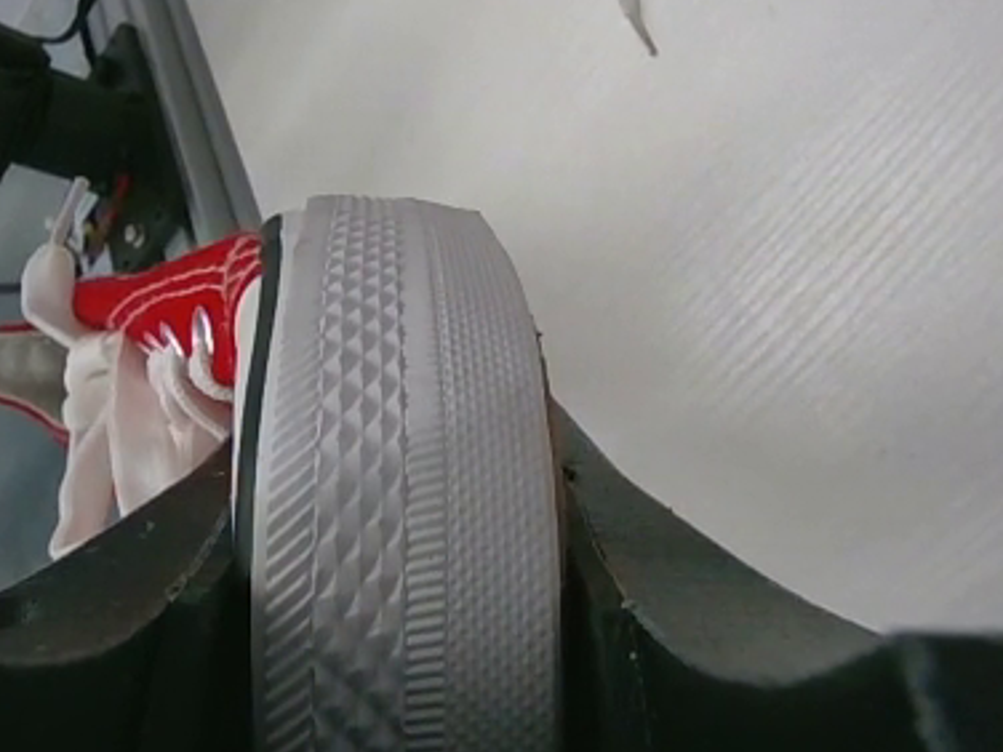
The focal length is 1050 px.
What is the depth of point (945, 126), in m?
0.267
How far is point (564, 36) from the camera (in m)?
0.384
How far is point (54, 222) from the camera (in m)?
0.730
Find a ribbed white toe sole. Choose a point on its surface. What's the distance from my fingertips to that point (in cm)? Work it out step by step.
Where the fingertips would meet: pixel (411, 411), depth ≈ 14.9 cm
Ribbed white toe sole: pixel (398, 468), depth ≈ 8.9 cm
Ahead = object depth - fingertip depth = 8.9 - 14.9 = -6.0 cm
Right of the fingertips ≈ 0.0 cm
Down from the fingertips ≈ -0.3 cm
Total distance = √(ahead² + right² + down²) = √((-6.0)² + 0.0² + (-0.3)²) = 6.0 cm
